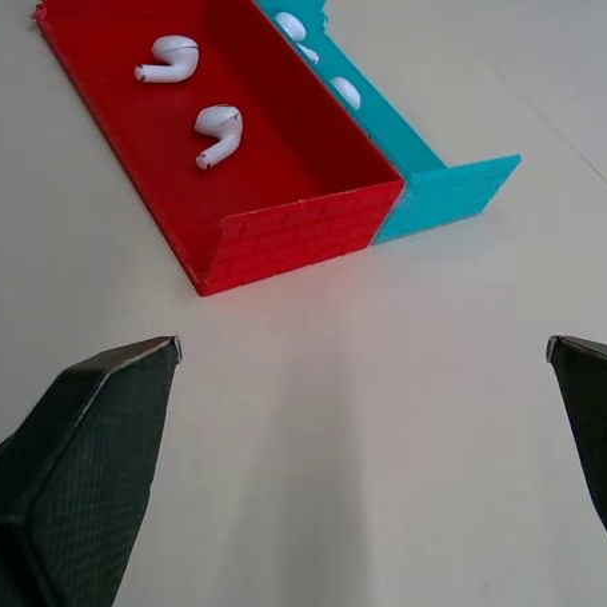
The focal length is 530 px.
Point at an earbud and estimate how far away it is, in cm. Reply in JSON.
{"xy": [178, 52], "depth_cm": 22.8}
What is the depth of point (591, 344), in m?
0.09
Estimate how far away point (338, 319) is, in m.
0.19
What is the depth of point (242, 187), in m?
0.21
